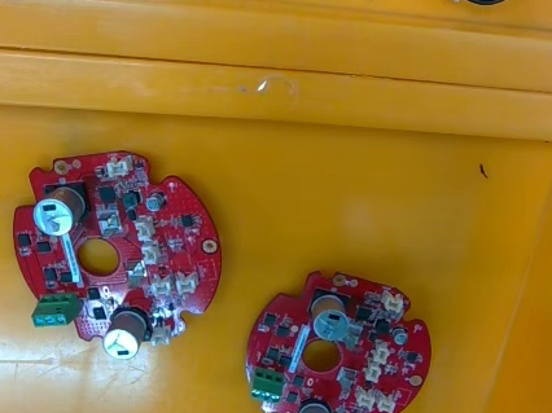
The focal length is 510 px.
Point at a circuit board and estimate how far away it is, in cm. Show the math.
Position in the image: (169, 254)
Endpoints: (14, 247), (219, 247)
Apparent span = 219 - 14 = 205 px
True span: about 9.0 cm
Depth = focal length * true span / apparent span = 510 * 9.0 / 205 = 22.4 cm
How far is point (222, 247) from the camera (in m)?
0.238
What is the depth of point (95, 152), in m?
0.215
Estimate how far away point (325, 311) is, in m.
0.232
